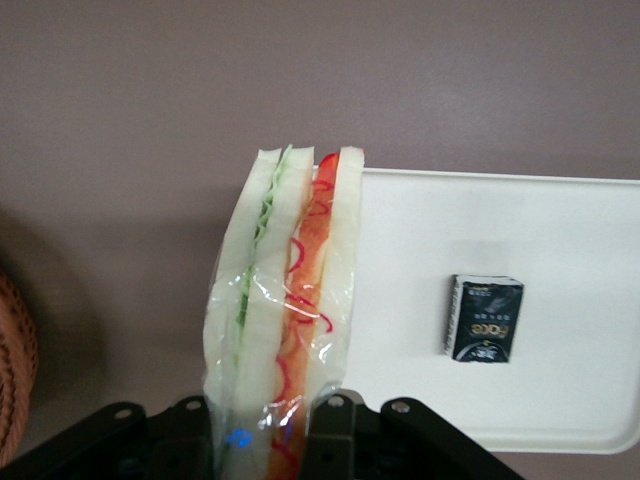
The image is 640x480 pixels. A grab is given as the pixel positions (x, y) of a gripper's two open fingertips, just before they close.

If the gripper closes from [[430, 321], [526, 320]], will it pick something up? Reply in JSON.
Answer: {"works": true}

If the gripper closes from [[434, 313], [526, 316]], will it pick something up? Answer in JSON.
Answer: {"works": true}

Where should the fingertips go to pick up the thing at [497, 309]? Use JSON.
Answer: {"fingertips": [[433, 321], [526, 314]]}

